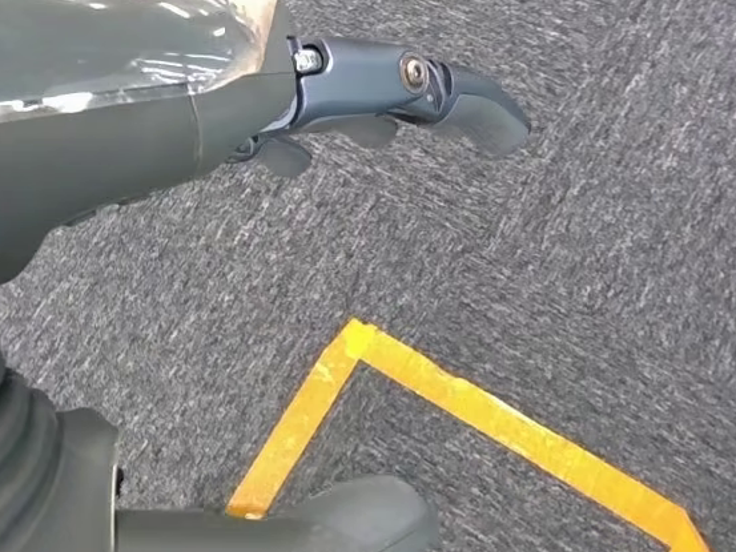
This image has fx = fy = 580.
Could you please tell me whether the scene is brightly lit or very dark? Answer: Brightly lit
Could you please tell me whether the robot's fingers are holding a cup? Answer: No, the robot's fingers aren't holding a cup.
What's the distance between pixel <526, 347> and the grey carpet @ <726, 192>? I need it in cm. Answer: 18.5cm
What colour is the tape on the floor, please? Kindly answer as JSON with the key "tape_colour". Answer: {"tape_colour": "yellow-orange"}
